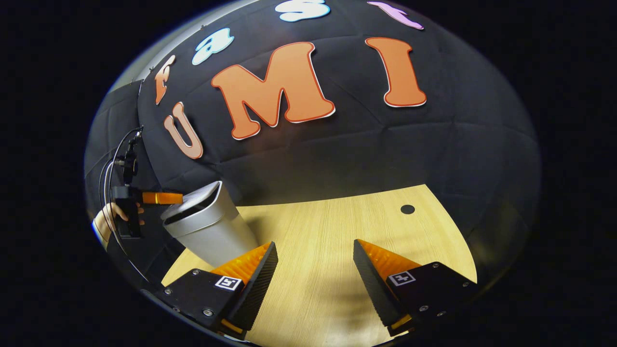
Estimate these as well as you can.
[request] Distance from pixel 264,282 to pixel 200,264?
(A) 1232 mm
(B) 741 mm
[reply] (B) 741 mm
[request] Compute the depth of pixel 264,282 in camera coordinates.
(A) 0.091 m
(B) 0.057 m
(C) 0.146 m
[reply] (A) 0.091 m
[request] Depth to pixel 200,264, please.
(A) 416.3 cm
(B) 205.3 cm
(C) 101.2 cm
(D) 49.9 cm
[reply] (D) 49.9 cm
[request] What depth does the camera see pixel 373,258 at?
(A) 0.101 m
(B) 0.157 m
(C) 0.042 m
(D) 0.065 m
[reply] (A) 0.101 m
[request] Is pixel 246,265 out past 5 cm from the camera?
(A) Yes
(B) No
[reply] (A) Yes
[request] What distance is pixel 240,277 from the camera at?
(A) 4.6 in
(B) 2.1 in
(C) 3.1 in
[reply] (C) 3.1 in
